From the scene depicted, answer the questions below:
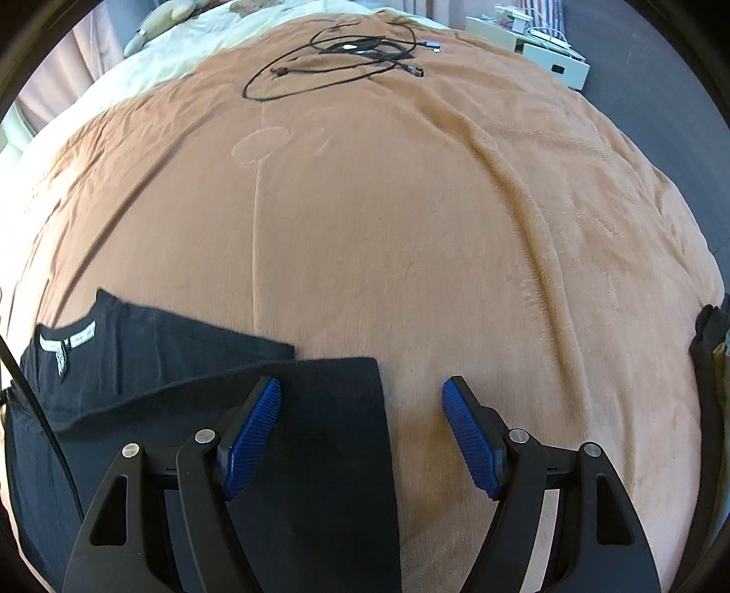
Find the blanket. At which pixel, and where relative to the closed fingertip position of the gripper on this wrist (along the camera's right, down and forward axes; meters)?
(410, 205), offset (0.029, -0.101, 0.046)

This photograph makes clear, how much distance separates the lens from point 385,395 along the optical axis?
0.432 feet

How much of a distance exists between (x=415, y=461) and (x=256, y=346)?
0.097 meters

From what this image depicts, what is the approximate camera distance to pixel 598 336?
128 mm

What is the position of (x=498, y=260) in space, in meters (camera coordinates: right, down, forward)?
(0.081, -0.028, 0.158)

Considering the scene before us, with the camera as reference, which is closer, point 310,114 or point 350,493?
point 350,493

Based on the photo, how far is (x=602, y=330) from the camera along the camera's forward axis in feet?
0.422

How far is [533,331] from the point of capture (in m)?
0.138

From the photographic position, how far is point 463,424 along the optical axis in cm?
9.1

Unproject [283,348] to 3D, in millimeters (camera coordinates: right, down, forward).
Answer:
(-40, 21, 141)

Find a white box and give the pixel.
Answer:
(547, 54)

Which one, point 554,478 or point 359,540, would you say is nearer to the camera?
point 554,478

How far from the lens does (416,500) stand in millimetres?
109

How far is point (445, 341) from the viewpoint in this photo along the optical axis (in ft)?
0.466

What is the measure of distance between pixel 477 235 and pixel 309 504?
0.570 feet

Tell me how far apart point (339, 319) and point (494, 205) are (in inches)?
5.07

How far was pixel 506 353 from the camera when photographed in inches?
5.37

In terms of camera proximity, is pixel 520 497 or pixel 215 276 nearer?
pixel 520 497
